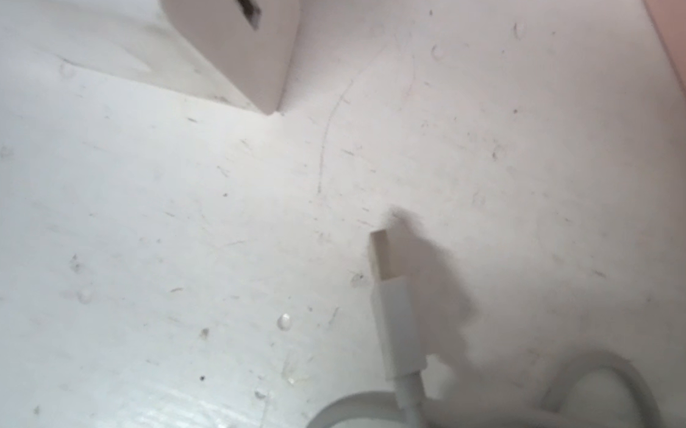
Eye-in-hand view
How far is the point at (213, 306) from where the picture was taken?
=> 11.7 centimetres
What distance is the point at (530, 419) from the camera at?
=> 9.9 centimetres
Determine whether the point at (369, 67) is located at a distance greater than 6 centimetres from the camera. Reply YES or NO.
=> YES
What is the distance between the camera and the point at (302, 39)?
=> 12.0 centimetres
